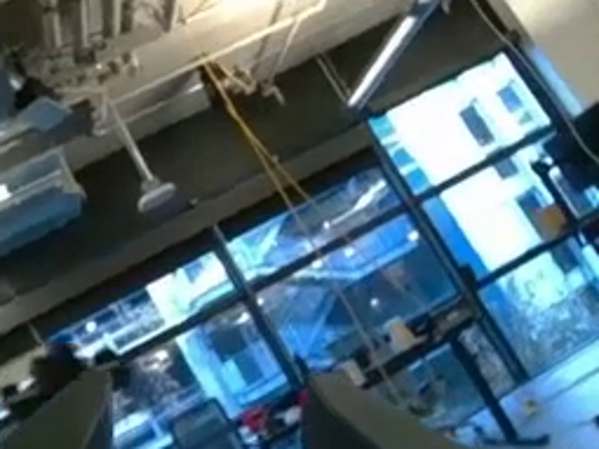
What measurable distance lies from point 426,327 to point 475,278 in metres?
0.477

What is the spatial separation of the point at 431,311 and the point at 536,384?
0.783 m

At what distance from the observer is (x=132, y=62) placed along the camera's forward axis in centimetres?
411.6

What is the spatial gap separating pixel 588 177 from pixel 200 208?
2347mm

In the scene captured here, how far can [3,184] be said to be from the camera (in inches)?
169.96

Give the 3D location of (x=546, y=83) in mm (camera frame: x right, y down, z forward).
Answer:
(1530, -890, 5326)

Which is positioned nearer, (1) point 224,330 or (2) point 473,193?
(1) point 224,330

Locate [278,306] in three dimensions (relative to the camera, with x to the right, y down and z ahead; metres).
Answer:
(-0.157, 0.540, 5.048)

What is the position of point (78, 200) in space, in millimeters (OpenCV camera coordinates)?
(-1428, -156, 4792)

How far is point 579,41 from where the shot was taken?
523.9 centimetres

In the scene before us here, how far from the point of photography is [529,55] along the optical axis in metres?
5.363

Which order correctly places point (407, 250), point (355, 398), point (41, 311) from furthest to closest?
1. point (407, 250)
2. point (41, 311)
3. point (355, 398)

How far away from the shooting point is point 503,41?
5668 mm

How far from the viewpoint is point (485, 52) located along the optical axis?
574.8cm

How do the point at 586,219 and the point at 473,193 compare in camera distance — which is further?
the point at 473,193

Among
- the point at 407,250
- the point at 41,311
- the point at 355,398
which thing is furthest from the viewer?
the point at 407,250

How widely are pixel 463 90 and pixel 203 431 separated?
115.91 inches

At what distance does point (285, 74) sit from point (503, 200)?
1709 millimetres

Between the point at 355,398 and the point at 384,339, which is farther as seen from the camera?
the point at 384,339

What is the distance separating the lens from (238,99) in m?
5.418

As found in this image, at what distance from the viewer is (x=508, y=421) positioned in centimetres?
504.9

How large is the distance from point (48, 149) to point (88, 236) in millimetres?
803

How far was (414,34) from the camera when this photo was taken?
5.572m
